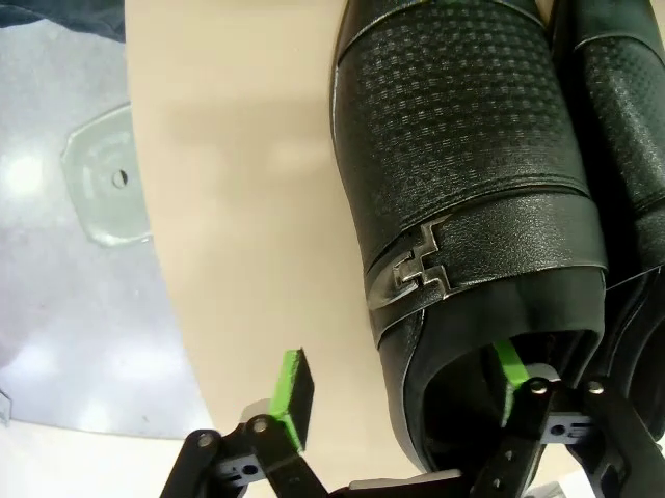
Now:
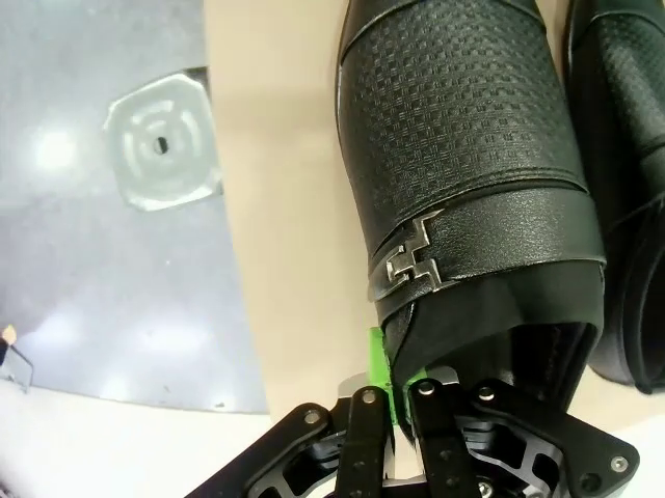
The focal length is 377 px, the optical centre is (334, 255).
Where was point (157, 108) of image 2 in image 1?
[115, 140]
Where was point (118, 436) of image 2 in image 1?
[100, 466]
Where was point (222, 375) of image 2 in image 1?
[199, 402]
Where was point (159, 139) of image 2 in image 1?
[120, 171]
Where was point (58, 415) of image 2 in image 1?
[39, 447]
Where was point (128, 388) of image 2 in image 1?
[106, 419]
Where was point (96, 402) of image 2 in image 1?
[75, 433]
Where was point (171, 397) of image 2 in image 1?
[150, 427]
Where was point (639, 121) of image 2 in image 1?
[634, 171]
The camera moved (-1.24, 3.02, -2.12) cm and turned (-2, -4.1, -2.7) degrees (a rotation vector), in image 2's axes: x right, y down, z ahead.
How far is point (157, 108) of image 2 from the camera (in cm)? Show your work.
In image 1: (115, 140)
Lens distortion: too large to triangulate
Depth by eye ≈ 64.4 cm
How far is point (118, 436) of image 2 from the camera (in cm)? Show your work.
In image 1: (100, 466)
Lens distortion: too large to triangulate
Depth by eye ≈ 165.8 cm
